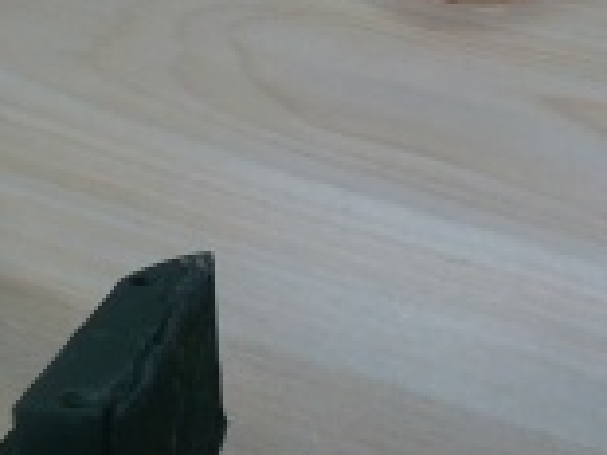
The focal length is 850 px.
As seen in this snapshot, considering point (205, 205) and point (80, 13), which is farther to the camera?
point (80, 13)

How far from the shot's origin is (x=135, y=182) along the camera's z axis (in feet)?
0.56

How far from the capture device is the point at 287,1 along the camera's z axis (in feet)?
0.64

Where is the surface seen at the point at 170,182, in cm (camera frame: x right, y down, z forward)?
(-2.6, -0.9, 17.1)

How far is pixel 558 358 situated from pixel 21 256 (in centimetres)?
10.0

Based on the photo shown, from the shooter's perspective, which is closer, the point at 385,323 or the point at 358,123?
the point at 385,323

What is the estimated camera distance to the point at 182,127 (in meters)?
0.18

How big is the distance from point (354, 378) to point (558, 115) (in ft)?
0.23

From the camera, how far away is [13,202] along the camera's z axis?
0.17 meters

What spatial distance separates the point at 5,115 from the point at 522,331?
116 mm

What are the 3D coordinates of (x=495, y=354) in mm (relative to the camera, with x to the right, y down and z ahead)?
(33, 22, 142)

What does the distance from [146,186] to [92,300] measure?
2.6 cm

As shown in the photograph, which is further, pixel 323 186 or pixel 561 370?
pixel 323 186

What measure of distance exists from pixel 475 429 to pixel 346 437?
2.1 centimetres

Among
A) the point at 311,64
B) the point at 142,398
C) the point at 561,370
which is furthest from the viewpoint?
the point at 311,64

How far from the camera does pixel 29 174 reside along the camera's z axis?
0.578ft

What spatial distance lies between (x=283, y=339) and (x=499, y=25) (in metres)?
0.09

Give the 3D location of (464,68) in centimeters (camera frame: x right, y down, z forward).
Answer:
(3.4, -3.4, 17.9)

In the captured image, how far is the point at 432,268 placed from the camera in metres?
0.15

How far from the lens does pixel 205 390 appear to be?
90mm

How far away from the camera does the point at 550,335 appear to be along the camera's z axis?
0.468ft

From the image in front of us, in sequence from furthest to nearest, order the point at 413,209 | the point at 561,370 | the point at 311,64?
the point at 311,64 → the point at 413,209 → the point at 561,370

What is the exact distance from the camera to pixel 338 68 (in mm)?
183
